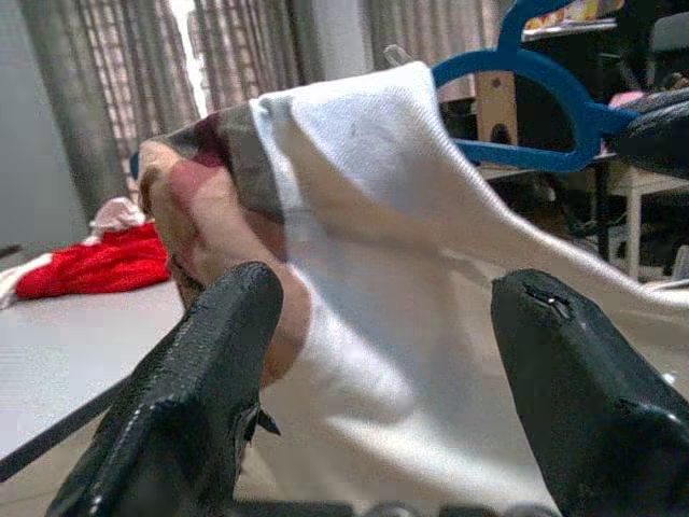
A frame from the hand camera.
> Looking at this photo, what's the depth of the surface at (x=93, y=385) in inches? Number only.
15.3
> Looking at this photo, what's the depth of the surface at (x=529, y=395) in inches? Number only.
3.2
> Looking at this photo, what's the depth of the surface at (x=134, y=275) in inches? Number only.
28.3
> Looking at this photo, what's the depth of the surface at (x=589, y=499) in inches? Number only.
2.6
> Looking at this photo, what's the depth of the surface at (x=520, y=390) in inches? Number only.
3.4
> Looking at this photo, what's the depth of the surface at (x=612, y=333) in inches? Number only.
2.7
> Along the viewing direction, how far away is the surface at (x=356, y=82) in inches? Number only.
6.6
